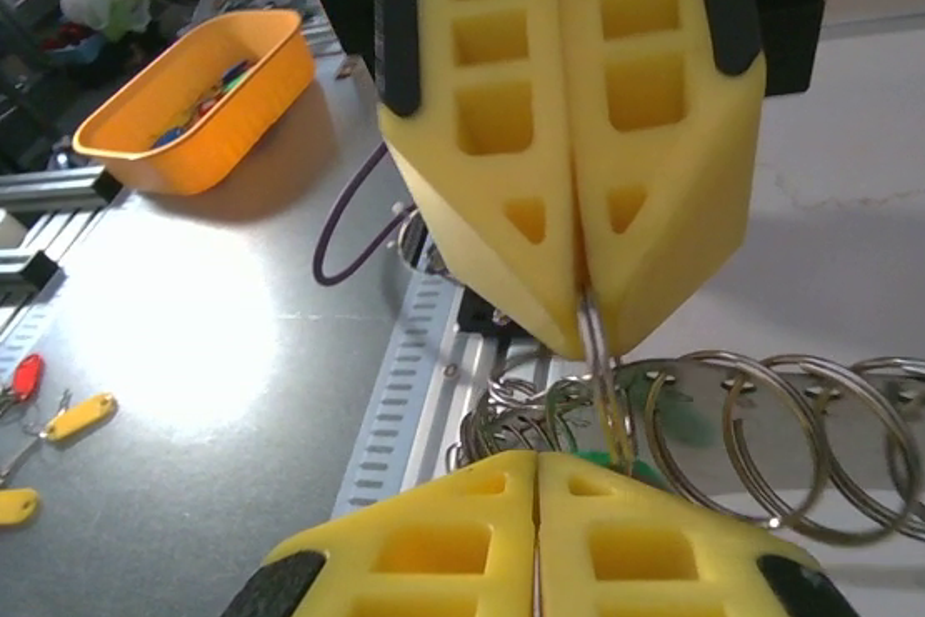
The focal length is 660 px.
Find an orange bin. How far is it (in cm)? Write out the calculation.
Location: (120, 132)
Endpoints: (120, 179), (300, 21)
Apparent span = √((300 − 120)² + (179 − 21)²) = 240 px
Actual span ≈ 23.8 cm
Depth = focal length × actual span ÷ apparent span = 660 × 23.8 ÷ 240 = 65.5 cm
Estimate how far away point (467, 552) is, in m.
0.072
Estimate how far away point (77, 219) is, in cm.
66.7
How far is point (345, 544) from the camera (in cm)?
6.6
